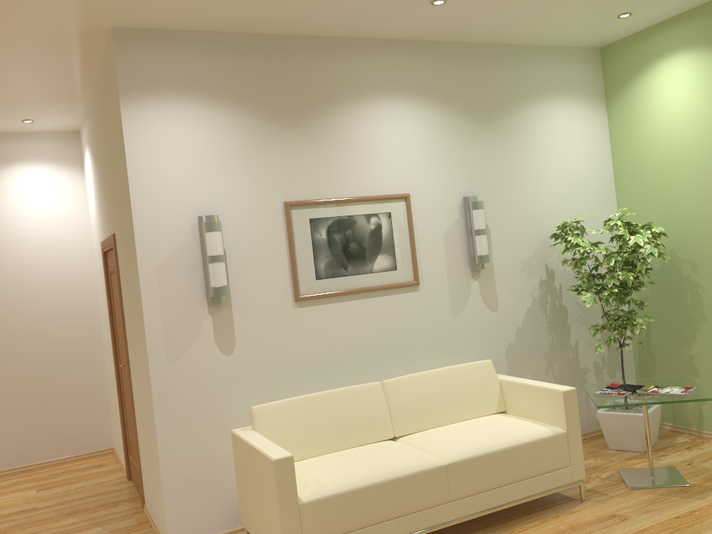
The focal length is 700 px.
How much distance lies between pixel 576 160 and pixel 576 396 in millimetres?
2317

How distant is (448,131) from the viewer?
215 inches

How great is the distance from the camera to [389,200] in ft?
17.1

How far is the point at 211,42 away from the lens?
4.70 meters

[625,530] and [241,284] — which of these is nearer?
[625,530]

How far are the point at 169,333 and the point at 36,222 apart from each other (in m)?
3.43

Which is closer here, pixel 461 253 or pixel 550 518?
pixel 550 518

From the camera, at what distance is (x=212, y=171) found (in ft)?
15.3

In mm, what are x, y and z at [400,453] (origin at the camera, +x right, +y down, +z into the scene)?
(273, 1143, 4316)

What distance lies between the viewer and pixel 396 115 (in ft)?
17.3

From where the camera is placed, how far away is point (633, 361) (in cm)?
619

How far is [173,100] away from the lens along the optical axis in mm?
4586

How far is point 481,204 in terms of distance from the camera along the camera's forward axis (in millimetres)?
5397

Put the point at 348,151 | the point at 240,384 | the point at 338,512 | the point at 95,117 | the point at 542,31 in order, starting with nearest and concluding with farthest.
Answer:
the point at 338,512, the point at 240,384, the point at 348,151, the point at 542,31, the point at 95,117

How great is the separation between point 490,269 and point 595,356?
131 centimetres

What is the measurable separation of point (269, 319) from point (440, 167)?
179 cm

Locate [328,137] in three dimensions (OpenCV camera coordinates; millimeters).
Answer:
(-198, -929, 5032)

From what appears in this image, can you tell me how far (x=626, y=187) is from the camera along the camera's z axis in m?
6.05

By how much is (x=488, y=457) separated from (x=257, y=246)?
80.0 inches

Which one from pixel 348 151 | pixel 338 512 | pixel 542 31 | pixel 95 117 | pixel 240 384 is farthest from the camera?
pixel 95 117

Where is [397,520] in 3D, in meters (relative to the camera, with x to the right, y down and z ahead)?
(0.23, 1.43, 3.99)

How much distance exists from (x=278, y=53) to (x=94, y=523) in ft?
12.0

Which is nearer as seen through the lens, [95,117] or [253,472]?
[253,472]
